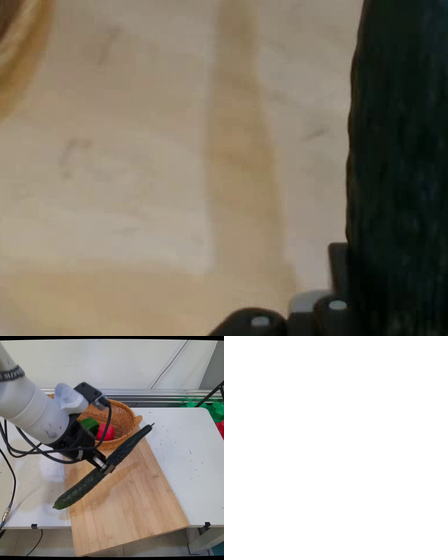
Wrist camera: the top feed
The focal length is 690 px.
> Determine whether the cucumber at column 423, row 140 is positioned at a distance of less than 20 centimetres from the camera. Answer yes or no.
Yes.
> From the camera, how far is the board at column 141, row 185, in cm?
I'd estimate 34.3 centimetres.
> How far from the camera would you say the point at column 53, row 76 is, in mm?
Its depth is about 358 millimetres.
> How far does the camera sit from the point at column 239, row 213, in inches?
The camera is 13.7 inches from the point at column 239, row 213.
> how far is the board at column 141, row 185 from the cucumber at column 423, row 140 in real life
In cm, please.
I'd say 21.2 centimetres.
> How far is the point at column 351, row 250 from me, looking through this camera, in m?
Estimated at 0.166 metres.
